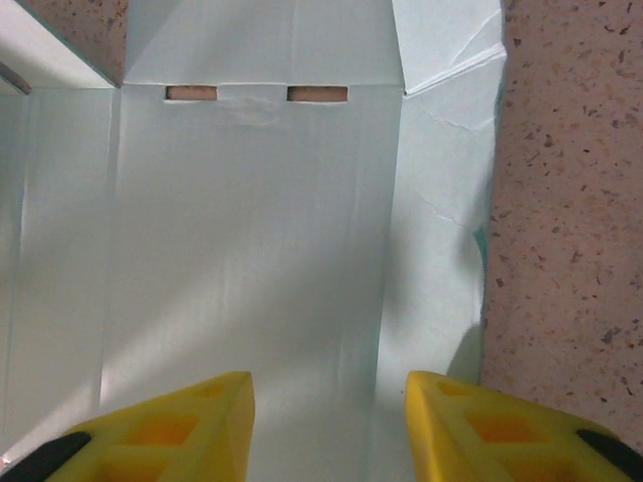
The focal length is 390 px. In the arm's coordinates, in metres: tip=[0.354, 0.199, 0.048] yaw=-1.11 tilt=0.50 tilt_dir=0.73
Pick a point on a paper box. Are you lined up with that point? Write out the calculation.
Paper box: pixel (282, 231)
Spot straight below the gripper: (344, 352)
Error right in the image: about -0.020 m
Error up in the image: about 0.040 m
Image right, in the arm's axes = (cos(yaw), sin(yaw)) = (cos(-1.11), sin(-1.11)) = (0.445, -0.896)
Image up, in the arm's axes = (-sin(yaw), cos(yaw)) = (0.896, 0.445)
Move = error right * image right + error up * image up = -0.020 * (0.445, -0.896) + 0.040 * (0.896, 0.445) = (0.027, 0.036) m
Goal = tip + move = (0.354, 0.199) + (0.027, 0.036) = (0.381, 0.235) m
Distance to move = sqrt(0.027^2 + 0.036^2) = 0.045 m
Lined up (within 0.02 m)? 0.045 >= 0.02, so no
